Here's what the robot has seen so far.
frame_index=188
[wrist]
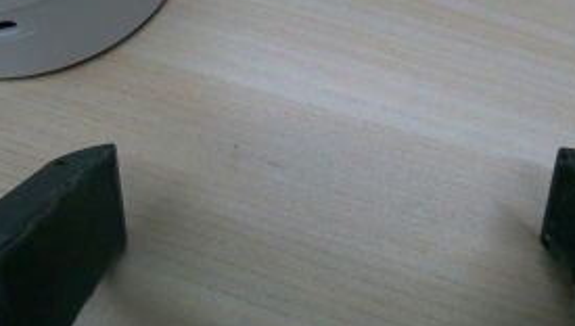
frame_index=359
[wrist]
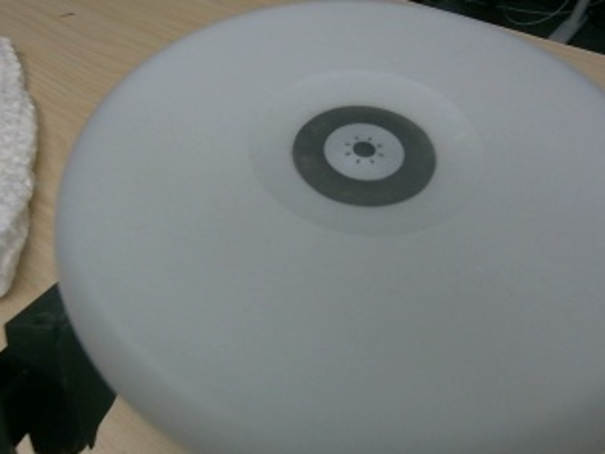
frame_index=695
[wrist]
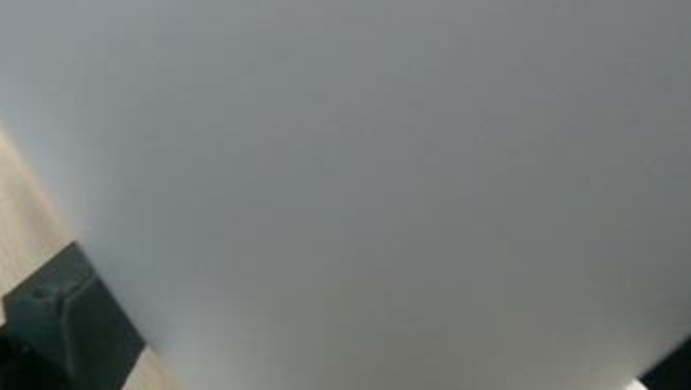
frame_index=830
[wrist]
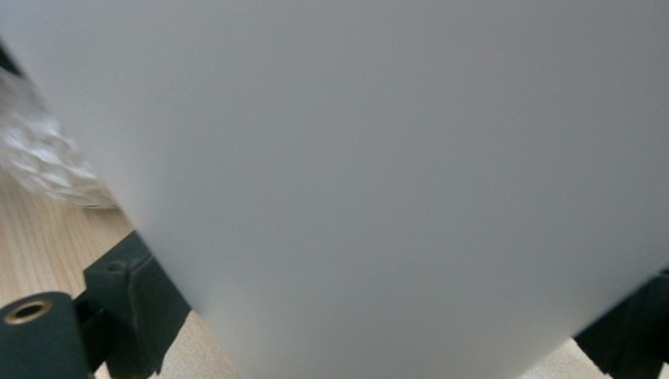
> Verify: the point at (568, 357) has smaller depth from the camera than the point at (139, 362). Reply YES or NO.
NO
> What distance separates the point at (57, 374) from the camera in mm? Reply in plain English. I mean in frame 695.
The point at (57, 374) lies at roughly 64 millimetres from the camera.
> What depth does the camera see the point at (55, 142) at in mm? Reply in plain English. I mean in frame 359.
The camera sees the point at (55, 142) at a depth of 277 millimetres.
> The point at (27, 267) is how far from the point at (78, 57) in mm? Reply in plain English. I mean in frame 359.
The distance of the point at (78, 57) from the point at (27, 267) is about 213 millimetres.
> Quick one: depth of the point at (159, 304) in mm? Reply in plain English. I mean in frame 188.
The depth of the point at (159, 304) is 95 millimetres.
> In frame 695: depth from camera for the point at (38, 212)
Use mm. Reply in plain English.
The point at (38, 212) lies at roughly 154 millimetres from the camera.
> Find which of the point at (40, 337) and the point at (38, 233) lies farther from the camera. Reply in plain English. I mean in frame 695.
When the point at (40, 337) and the point at (38, 233) are compared by camera distance, the farther is the point at (38, 233).
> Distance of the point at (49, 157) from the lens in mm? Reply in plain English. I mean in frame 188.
The z-distance from the camera to the point at (49, 157) is 108 millimetres.
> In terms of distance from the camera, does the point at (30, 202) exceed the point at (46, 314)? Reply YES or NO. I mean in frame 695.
YES
